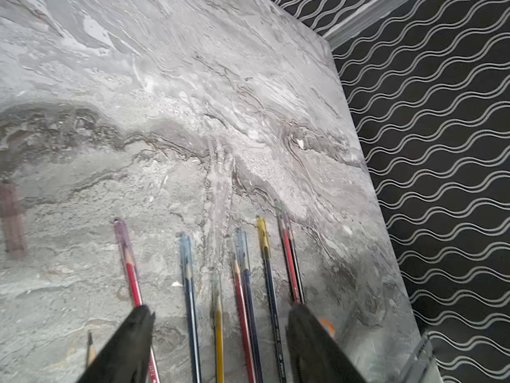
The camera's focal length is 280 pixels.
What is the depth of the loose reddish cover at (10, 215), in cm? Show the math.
Physical span ≈ 4.9 cm
Endpoints: (3, 182), (19, 258)
Apparent span = √((19 − 3)² + (258 − 182)²) = 78 px
Distance from the camera = focal length × physical span / apparent span = 280 × 4.9 / 78 = 17.6 cm
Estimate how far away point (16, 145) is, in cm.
20.0
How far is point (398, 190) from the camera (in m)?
0.67
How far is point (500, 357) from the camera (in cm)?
52.6
